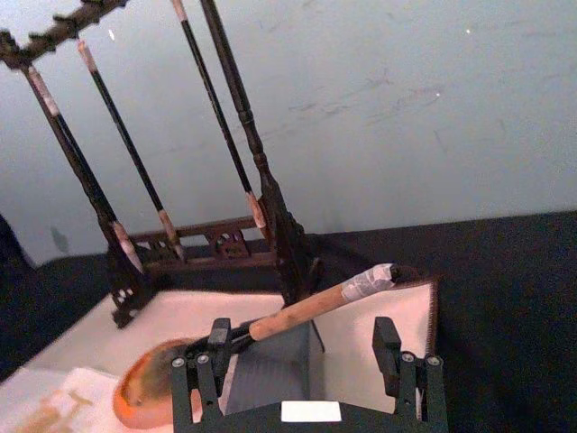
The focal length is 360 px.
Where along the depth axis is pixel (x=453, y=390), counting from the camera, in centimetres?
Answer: 24 cm.
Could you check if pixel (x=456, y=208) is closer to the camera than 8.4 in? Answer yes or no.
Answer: No.
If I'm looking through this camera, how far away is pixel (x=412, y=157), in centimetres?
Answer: 43 cm.
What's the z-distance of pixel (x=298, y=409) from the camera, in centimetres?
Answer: 10 cm.
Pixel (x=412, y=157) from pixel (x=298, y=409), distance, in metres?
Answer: 0.38 m.
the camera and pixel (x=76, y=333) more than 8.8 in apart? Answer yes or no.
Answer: Yes.
